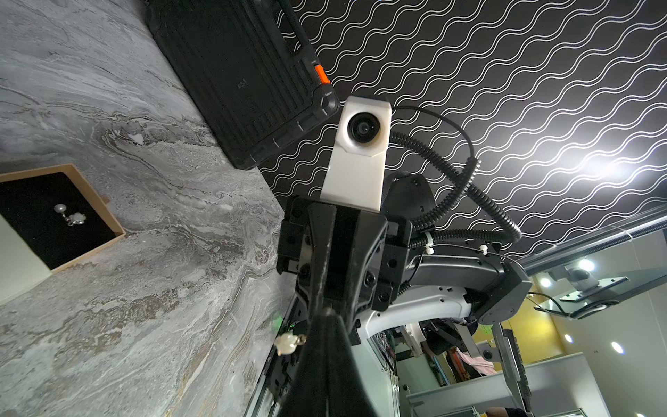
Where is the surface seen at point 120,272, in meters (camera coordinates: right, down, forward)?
(-0.240, 0.082, 0.268)

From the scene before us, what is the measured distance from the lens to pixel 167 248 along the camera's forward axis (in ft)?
1.086

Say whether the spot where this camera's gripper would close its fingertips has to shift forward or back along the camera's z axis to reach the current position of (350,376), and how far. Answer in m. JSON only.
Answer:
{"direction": "back", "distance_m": 0.032}

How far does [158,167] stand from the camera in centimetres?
37.7

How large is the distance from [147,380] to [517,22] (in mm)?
875

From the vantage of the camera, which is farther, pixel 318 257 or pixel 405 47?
pixel 405 47

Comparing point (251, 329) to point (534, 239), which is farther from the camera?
point (534, 239)

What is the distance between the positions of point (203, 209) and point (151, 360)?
0.724ft

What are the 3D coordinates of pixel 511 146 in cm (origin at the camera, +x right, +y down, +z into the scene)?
(46.6, -12.1, 59.3)

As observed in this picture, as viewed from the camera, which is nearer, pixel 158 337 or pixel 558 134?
pixel 158 337

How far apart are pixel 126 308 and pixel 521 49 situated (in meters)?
0.844

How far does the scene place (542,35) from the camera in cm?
52.1

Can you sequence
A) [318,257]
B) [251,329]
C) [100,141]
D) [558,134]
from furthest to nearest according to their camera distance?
1. [558,134]
2. [251,329]
3. [100,141]
4. [318,257]

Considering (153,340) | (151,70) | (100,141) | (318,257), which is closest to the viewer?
(318,257)

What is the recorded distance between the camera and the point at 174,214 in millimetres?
364

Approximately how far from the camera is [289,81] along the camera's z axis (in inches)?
18.76

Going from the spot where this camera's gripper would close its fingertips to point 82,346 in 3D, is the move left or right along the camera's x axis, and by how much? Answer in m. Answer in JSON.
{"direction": "left", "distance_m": 0.229}

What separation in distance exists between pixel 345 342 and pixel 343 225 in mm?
101

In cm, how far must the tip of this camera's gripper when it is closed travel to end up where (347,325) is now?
3.4

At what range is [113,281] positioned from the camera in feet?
0.849

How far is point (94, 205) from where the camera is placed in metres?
0.252

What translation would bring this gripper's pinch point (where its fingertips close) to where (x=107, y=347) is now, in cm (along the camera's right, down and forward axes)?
(-22.0, 8.9, 13.6)

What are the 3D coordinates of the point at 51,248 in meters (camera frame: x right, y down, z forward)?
(-0.252, 0.044, 0.211)

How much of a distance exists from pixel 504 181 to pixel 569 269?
11.32 inches

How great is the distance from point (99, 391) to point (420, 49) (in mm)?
763

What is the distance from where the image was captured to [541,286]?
65.0cm

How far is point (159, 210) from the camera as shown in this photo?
13.60 inches
